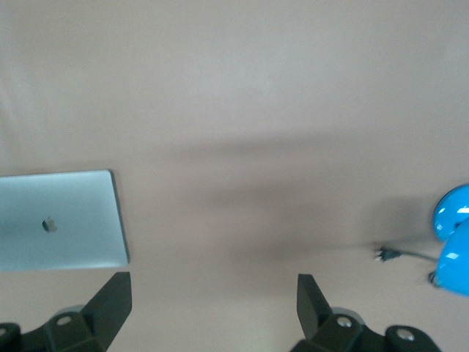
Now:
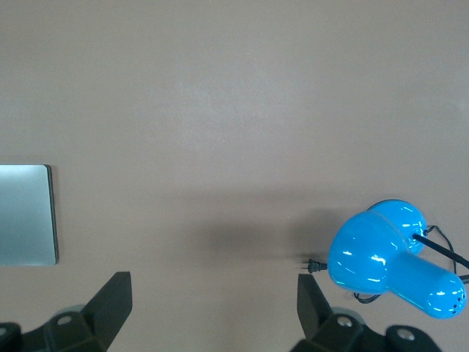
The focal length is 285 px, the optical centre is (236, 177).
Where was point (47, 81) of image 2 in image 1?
[100, 81]
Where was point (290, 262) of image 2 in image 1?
[361, 250]
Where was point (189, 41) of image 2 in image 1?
[249, 25]
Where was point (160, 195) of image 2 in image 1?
[226, 192]
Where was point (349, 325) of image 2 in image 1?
on the gripper
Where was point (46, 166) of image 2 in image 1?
[109, 170]
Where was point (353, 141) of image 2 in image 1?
[432, 122]
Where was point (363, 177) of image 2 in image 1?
[442, 160]
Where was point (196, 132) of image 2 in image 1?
[261, 125]
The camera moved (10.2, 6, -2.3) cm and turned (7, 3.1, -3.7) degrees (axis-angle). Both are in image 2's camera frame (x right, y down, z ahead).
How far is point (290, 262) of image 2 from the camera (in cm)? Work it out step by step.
In image 1: (361, 250)
Lens distortion: small
With the camera's turn undone = (361, 250) rotated by (-7, -3.1, 3.7) degrees = (342, 294)
Shift in x = 342 - 290 = 52 px
Pixels from centre = 342 - 236 = 106 px
Depth = (focal length * move right - pixels from centre * move ahead) / shift = (285 * 10.2 - 106 * (-2.3)) / 52 = (2907 - (-243.8)) / 52 = 3150.8 / 52 = 60.6 cm
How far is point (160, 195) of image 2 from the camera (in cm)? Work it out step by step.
In image 1: (226, 192)
Lens distortion: small
With the camera's turn undone = (226, 192) rotated by (-7, -3.1, 3.7) degrees = (208, 226)
Shift in x = 208 - 160 = 48 px
Pixels from centre = 208 - 236 = -28 px
Depth = (focal length * move right - pixels from centre * move ahead) / shift = (285 * 10.2 - (-28) * (-2.3)) / 48 = (2907 - 64.4) / 48 = 2842.6 / 48 = 59.2 cm
